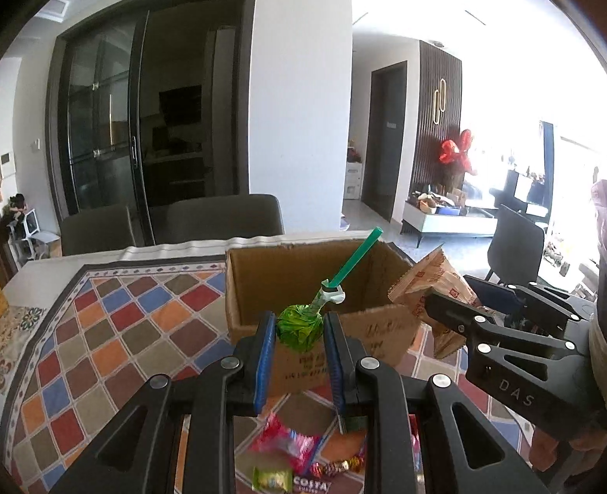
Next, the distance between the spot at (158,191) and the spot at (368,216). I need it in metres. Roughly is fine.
2.93 m
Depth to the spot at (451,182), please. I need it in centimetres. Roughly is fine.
233 cm
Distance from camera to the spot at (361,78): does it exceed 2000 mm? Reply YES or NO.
YES
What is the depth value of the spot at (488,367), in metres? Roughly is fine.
0.07 m
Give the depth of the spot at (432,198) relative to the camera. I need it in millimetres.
2158 mm
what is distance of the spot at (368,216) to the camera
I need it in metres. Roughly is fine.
3.09 m
